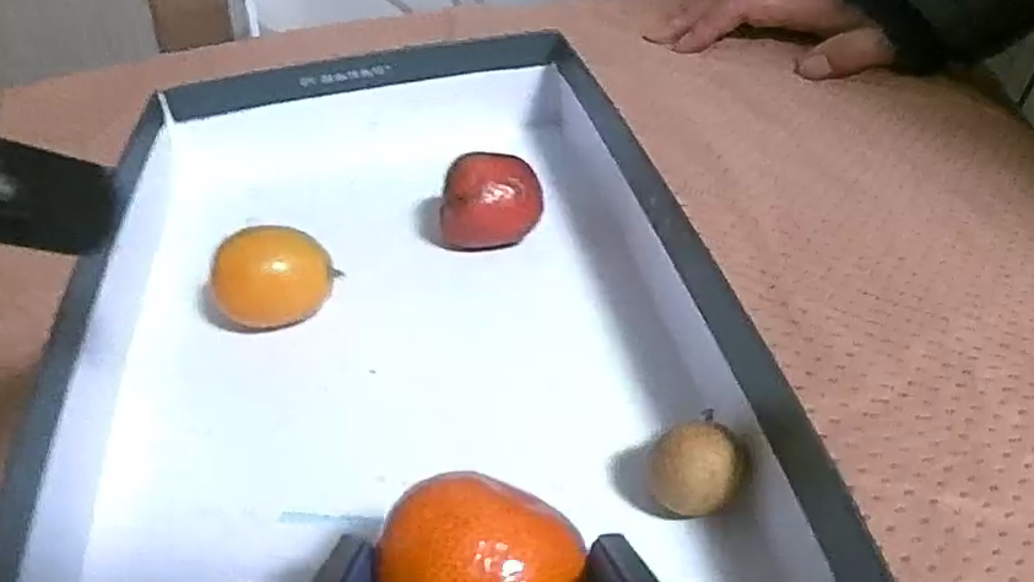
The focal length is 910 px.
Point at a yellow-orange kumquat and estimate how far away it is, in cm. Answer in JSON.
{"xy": [270, 279], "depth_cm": 26.7}
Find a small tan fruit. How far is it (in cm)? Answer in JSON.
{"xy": [697, 472], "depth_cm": 20.1}
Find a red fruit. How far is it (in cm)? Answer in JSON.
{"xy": [491, 201], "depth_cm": 29.4}
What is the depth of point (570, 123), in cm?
35.3
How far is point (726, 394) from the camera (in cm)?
21.9
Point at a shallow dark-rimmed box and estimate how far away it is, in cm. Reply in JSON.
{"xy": [721, 303], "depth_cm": 22.5}
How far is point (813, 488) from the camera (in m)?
0.176
